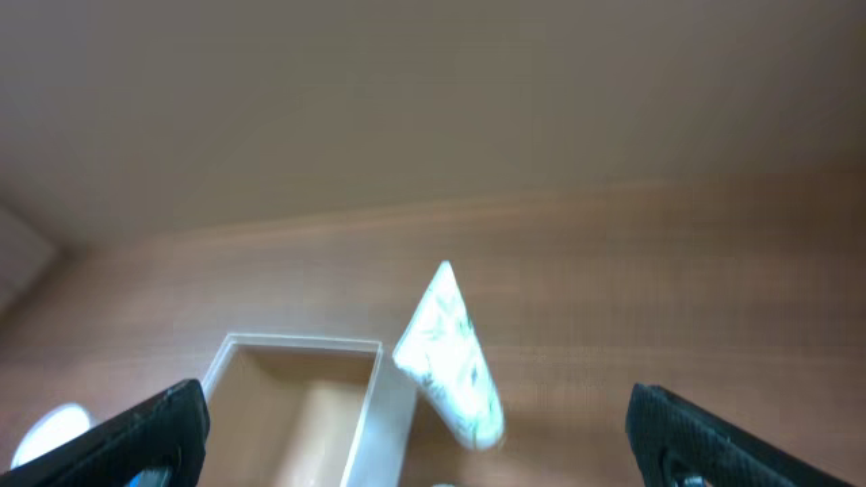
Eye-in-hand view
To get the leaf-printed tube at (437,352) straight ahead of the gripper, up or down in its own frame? Down.
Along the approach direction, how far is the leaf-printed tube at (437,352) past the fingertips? Around 16.2 centimeters.
